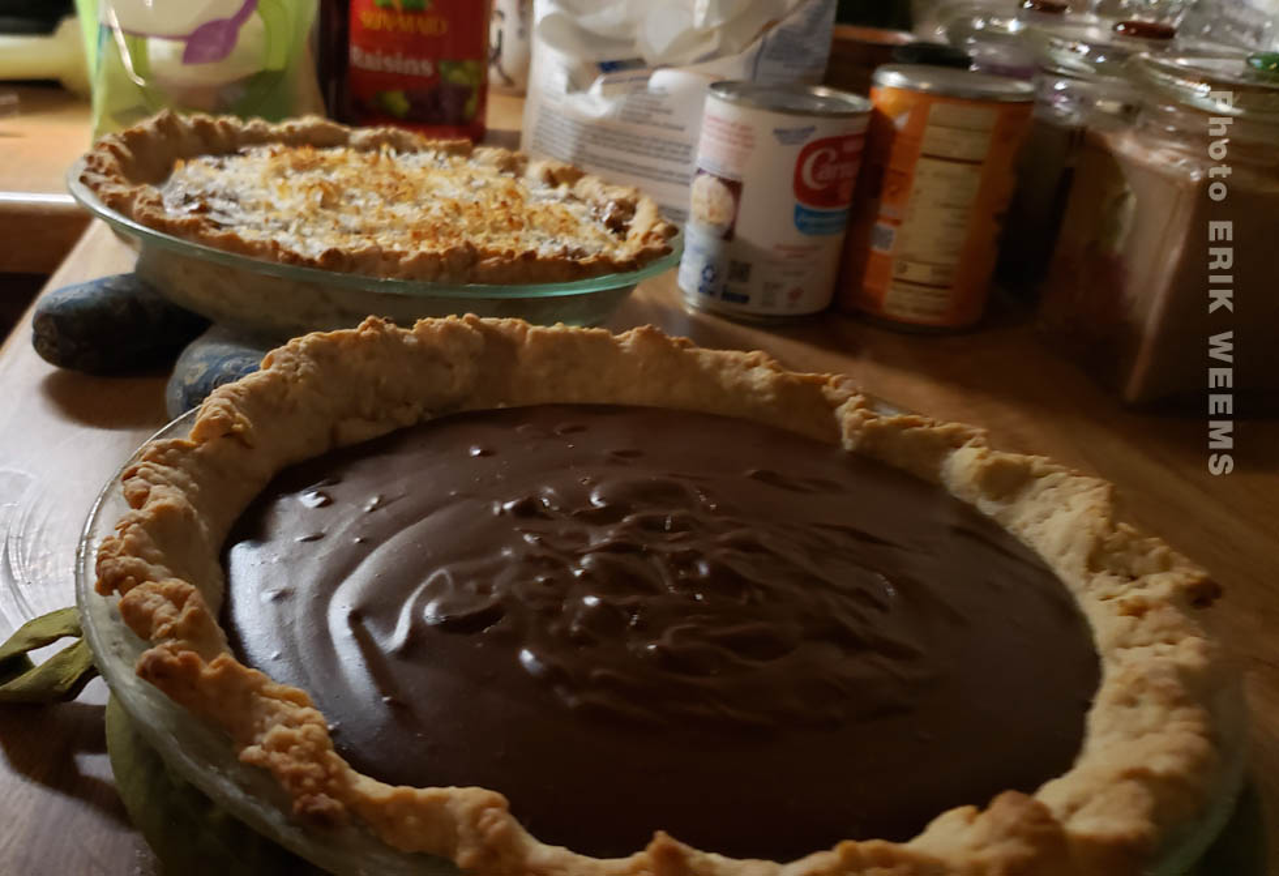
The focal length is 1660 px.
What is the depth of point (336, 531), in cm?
48.4
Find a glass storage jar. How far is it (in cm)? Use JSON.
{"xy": [1059, 139], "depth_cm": 74.9}
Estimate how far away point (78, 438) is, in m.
0.59
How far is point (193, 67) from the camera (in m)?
0.79
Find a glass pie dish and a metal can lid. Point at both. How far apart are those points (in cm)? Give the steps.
Glass pie dish: at (343, 291), depth ≈ 61.1 cm
Metal can lid: at (954, 82), depth ≈ 69.3 cm
Difference in the image plane ≈ 25.9 cm
Depth difference = 69.3 - 61.1 = 8.2 cm
Straight-line distance = sqrt(difference in the image plane^2 + depth difference^2) = sqrt(25.9^2 + 8.2^2) = 27.2 cm
